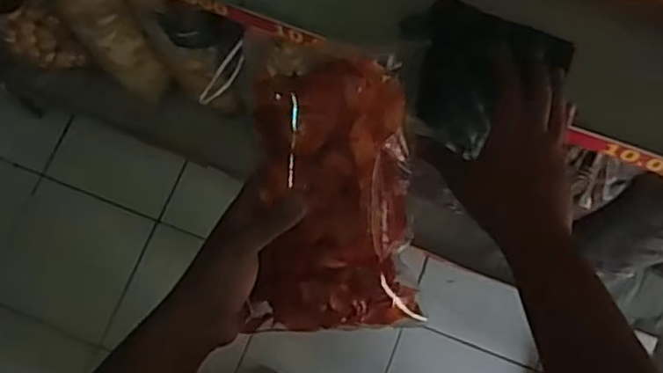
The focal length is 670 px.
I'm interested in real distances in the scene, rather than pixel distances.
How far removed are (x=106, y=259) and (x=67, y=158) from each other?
250 mm

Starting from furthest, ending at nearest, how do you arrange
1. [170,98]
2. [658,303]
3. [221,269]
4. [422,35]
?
[170,98] → [658,303] → [422,35] → [221,269]

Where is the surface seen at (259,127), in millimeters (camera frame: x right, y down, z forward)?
(-52, -43, 487)

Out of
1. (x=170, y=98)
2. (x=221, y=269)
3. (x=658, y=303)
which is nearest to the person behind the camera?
(x=221, y=269)

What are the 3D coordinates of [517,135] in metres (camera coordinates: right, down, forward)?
(0.153, -0.042, 0.553)

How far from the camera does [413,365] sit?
1.413 metres

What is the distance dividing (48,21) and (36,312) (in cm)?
65.9

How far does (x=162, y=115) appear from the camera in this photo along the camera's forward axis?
146.1 cm

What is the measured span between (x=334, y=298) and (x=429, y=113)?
9.06 inches

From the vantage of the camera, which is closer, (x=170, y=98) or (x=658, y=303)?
(x=658, y=303)

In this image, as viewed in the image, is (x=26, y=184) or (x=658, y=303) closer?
(x=658, y=303)

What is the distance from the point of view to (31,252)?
1.525 m

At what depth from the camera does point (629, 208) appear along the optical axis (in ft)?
3.296

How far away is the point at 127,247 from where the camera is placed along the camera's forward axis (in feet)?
5.008

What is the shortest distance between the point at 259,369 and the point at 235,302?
1.009m

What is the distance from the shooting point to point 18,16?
1.201m

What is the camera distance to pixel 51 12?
1.207 meters

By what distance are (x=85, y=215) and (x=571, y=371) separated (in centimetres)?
129.0

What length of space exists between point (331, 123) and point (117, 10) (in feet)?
2.396

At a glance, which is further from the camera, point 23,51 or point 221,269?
point 23,51

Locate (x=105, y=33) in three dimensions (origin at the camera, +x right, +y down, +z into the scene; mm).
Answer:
(-381, -258, 1139)

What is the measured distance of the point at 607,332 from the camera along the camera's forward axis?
476 millimetres

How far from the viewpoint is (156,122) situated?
149.1 centimetres
